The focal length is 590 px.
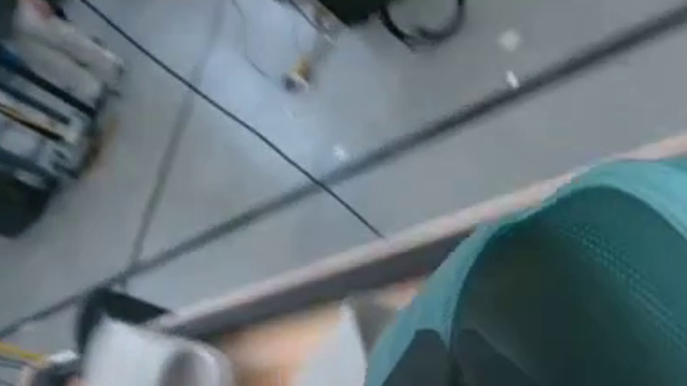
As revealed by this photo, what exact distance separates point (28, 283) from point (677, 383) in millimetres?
4727

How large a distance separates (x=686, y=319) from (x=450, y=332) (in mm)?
56

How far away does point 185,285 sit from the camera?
104.19 inches

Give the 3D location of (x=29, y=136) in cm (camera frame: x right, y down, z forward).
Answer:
(-241.9, -42.1, 484.0)

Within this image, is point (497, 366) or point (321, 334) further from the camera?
point (321, 334)

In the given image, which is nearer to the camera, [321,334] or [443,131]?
[321,334]

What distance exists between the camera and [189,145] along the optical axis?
335.6 centimetres

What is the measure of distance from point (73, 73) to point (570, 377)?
5217 millimetres

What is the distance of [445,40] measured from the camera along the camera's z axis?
2145 mm

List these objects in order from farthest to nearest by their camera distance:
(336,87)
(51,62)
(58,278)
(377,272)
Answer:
(51,62)
(58,278)
(336,87)
(377,272)

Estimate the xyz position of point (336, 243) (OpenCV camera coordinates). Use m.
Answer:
(-0.020, 0.176, 2.015)

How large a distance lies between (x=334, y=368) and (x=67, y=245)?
411.9 centimetres

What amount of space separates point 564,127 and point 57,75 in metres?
4.267

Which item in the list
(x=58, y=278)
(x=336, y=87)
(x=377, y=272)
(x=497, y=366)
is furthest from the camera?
(x=58, y=278)

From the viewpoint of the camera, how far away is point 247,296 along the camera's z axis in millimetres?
504

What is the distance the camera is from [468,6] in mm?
2156

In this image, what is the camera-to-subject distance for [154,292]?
282.0cm

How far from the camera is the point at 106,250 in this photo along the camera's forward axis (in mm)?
3493

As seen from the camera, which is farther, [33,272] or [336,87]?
[33,272]

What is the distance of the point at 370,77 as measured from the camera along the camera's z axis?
239.4cm

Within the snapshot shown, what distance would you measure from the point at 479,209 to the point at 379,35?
2.235 metres

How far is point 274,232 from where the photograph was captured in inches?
91.88

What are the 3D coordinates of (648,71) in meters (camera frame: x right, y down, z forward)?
(0.765, -0.304, 1.452)
